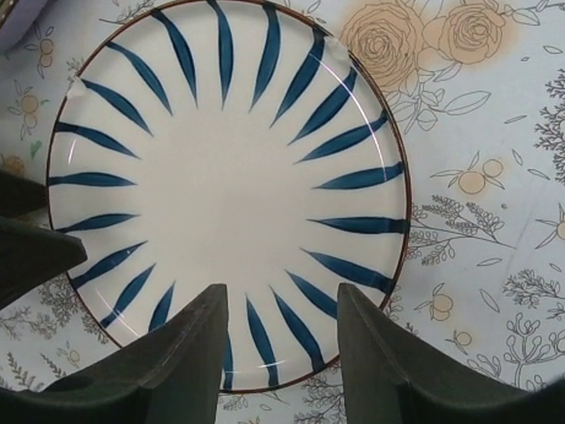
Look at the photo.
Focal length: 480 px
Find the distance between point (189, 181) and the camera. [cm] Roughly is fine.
26
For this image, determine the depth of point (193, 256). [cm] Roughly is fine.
27
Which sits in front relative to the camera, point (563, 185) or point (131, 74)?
point (563, 185)
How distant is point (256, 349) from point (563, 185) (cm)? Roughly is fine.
17
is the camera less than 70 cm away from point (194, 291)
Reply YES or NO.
YES
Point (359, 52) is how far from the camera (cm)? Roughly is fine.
23
